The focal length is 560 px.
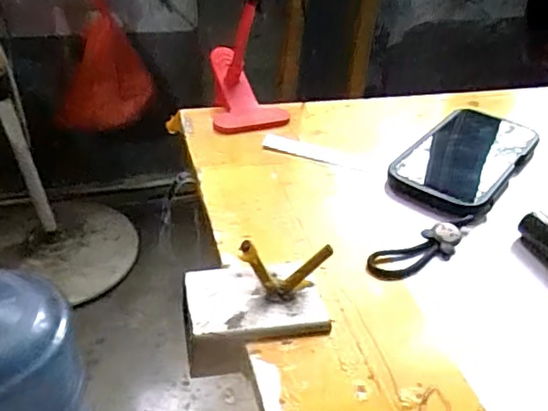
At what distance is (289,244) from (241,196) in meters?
0.069

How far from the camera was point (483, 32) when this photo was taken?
155.5 cm

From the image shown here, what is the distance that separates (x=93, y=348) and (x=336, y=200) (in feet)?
3.073

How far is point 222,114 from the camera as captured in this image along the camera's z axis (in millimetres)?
526

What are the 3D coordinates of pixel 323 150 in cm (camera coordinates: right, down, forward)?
(4.4, -4.9, 49.7)

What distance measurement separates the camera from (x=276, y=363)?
30.9 cm

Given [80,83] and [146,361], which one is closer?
[146,361]

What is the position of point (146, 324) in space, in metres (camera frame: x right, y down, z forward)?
(-0.289, 0.270, 1.267)

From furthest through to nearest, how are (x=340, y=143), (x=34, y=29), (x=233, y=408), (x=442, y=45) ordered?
(x=442, y=45) > (x=34, y=29) > (x=233, y=408) > (x=340, y=143)

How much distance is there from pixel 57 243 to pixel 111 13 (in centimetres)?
57.7

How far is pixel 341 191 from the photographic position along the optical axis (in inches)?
17.53

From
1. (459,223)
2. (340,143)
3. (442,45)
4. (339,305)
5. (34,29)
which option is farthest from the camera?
(442,45)

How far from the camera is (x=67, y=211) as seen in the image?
4.715ft

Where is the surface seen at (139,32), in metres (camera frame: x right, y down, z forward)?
(-0.354, -0.457, 1.476)

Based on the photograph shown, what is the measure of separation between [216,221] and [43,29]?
113.5cm

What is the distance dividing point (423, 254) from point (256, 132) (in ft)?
0.651

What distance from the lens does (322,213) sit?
0.417 m

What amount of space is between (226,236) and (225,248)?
0.010 m

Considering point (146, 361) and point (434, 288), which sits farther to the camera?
point (146, 361)

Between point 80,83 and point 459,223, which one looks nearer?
point 459,223

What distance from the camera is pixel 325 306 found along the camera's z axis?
34.5 cm

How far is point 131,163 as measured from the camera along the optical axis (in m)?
1.539

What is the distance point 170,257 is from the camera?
1394mm
